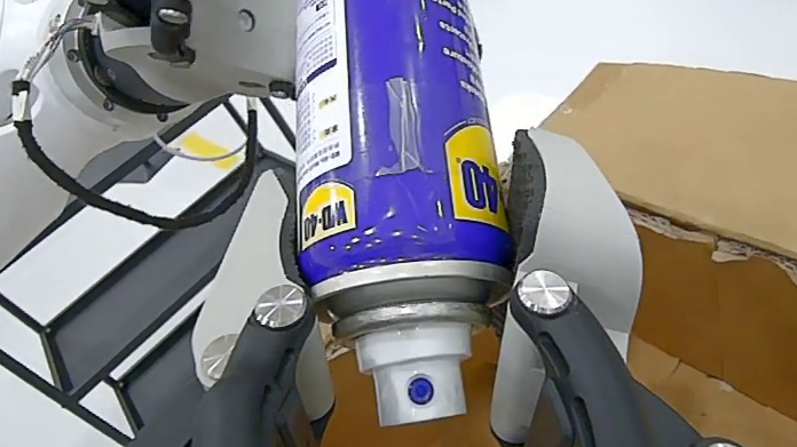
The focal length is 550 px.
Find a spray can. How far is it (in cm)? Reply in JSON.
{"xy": [405, 247], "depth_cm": 9.5}
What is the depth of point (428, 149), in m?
0.10
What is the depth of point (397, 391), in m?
0.10
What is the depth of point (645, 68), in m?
0.40
